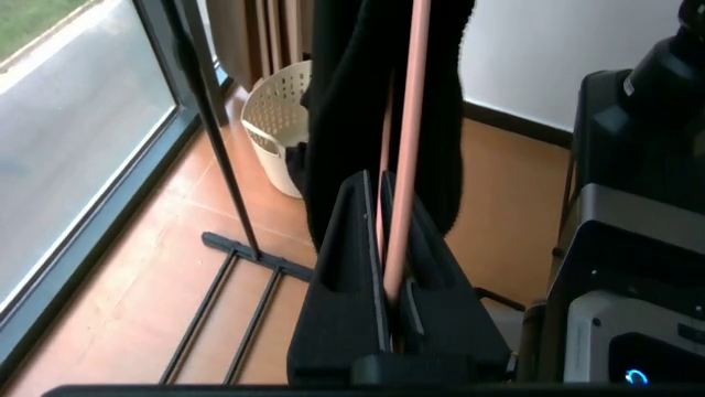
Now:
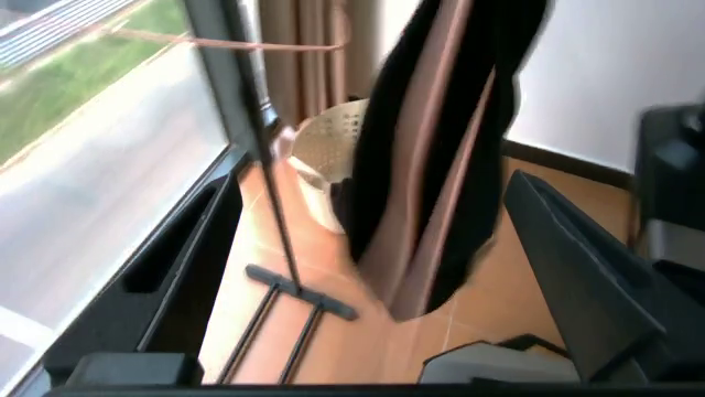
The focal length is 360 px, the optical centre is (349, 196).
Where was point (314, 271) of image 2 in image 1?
[273, 236]
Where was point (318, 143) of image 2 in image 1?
[273, 105]
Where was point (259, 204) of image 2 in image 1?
[212, 170]
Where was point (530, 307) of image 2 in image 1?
[481, 262]
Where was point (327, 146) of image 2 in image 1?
[282, 108]
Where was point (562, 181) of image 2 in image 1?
[514, 142]
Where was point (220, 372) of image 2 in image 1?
[181, 338]
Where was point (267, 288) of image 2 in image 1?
[225, 255]
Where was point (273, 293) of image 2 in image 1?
[232, 260]
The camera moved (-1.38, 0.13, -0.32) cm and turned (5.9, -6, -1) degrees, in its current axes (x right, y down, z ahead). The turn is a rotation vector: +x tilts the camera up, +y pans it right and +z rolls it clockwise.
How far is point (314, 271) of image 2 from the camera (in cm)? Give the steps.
In image 1: (273, 236)
Lens distortion: small
With the camera's turn undone = (273, 236) rotated by (-5.9, 6, 1) degrees = (310, 272)
Shift in x = 310 − 314 = -4 px, too small to triangulate
Depth ≈ 127.8 cm
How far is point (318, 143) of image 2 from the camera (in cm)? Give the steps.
In image 1: (273, 105)
Lens distortion: small
With the camera's turn undone = (273, 105) rotated by (-5.9, 6, 1) degrees = (314, 144)
Shift in x = 314 − 318 = -4 px, too small to triangulate
Depth ≈ 140.3 cm
